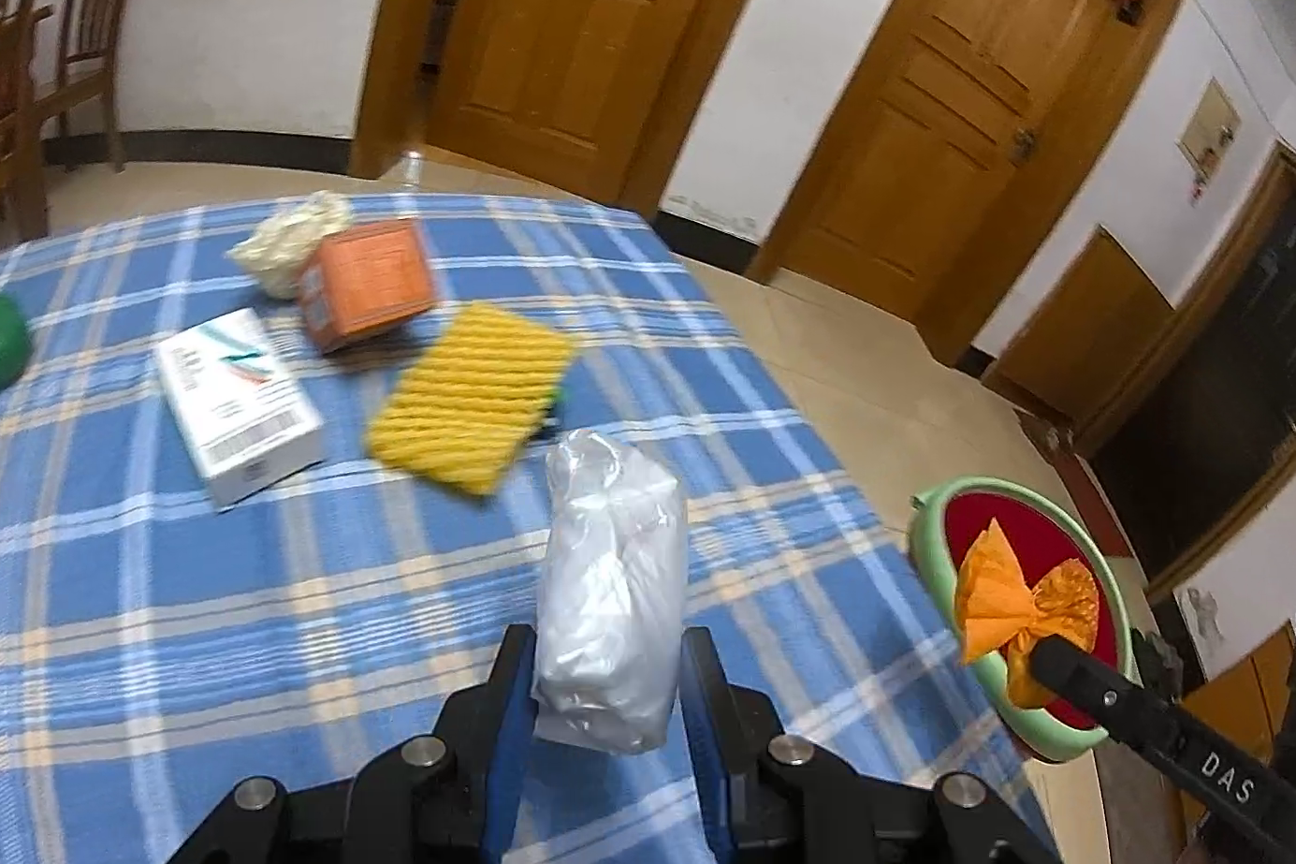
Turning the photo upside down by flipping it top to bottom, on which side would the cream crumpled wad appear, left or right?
left
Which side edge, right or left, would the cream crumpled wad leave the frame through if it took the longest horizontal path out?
right
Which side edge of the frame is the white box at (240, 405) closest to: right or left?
left
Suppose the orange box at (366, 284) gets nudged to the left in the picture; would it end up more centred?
no
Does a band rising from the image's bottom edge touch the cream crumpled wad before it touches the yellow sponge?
no
